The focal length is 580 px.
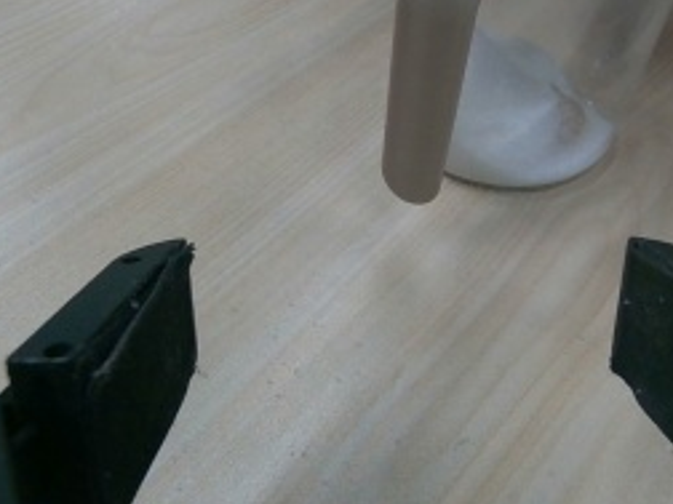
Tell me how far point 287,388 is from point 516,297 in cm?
7.1

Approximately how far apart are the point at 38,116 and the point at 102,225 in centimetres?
6.6

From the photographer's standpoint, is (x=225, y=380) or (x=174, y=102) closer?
(x=225, y=380)

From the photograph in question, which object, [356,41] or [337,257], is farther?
[356,41]

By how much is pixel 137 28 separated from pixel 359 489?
21.7cm

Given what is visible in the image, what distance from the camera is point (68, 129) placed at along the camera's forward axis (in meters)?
0.216

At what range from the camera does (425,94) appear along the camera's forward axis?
0.435ft

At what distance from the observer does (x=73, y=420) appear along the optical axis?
0.066 meters

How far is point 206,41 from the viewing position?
25.0 cm

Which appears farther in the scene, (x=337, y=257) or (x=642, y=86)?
(x=642, y=86)

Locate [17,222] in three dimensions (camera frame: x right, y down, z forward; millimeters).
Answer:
(-102, -10, 190)

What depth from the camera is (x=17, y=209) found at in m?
0.193

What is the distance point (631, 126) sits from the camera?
0.211 metres

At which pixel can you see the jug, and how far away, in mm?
(540, 70), 160 mm

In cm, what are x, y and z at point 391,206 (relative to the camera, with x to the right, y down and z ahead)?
(1.8, -1.5, 19.0)

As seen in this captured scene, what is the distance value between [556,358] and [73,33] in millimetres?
237

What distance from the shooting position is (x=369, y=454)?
14.3 cm

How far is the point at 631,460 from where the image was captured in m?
0.139
